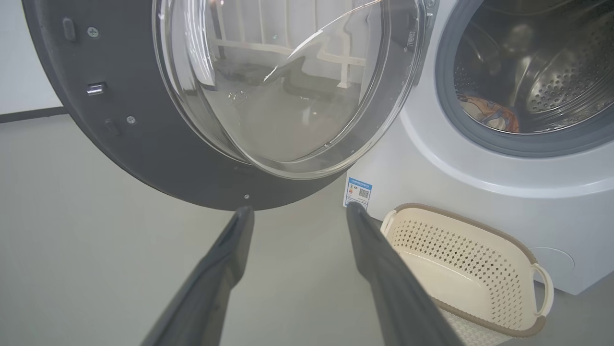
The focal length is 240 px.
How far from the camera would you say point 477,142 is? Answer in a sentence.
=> The camera sees point 477,142 at a depth of 43.5cm.
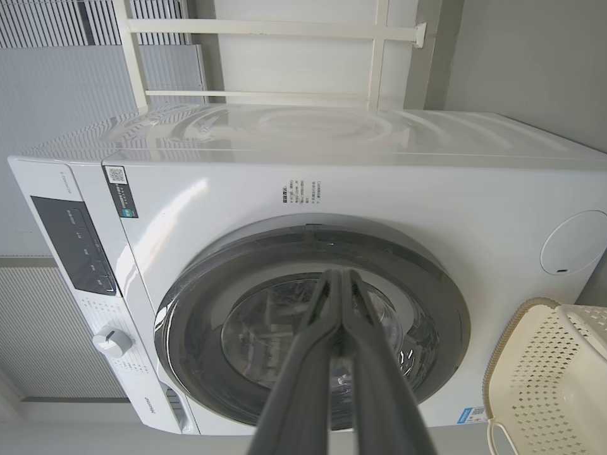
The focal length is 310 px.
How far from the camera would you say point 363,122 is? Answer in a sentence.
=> The camera sees point 363,122 at a depth of 50.8cm.
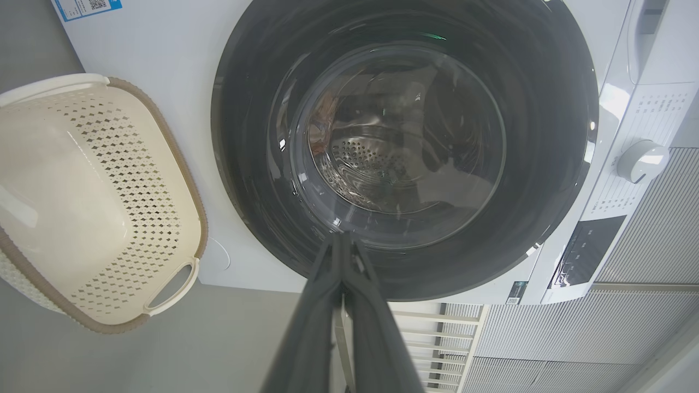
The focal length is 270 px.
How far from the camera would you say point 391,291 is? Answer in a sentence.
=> The camera sees point 391,291 at a depth of 41.3cm.
